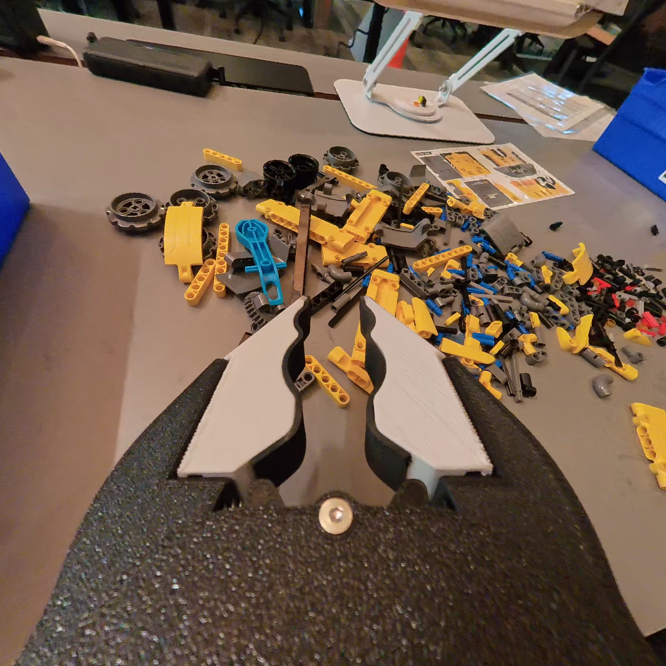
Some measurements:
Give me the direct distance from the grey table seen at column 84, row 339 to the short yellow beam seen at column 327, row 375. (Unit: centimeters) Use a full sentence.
Measured in 3D, the distance from the grey table seen at column 84, row 339 to the short yellow beam seen at column 327, row 375 is 14.7 centimeters.
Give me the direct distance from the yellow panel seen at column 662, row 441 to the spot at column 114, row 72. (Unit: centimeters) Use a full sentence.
Measured in 3D, the distance from the yellow panel seen at column 662, row 441 to the spot at column 114, row 72 is 62.3 centimeters.
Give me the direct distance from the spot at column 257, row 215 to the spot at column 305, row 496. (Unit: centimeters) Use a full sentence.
Measured in 3D, the distance from the spot at column 257, row 215 to the spot at column 305, row 496 is 22.5 centimeters.
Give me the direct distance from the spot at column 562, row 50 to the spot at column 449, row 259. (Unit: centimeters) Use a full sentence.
Measured in 3D, the distance from the spot at column 562, row 50 to the spot at column 449, row 259 is 255.3 centimeters.
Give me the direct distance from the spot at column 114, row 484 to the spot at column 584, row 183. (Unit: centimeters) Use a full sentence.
Measured in 3D, the distance from the spot at column 114, row 484 to the spot at column 584, row 183 is 58.5 centimeters.
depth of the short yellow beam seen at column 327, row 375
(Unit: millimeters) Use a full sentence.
The depth of the short yellow beam seen at column 327, row 375 is 182 millimeters.
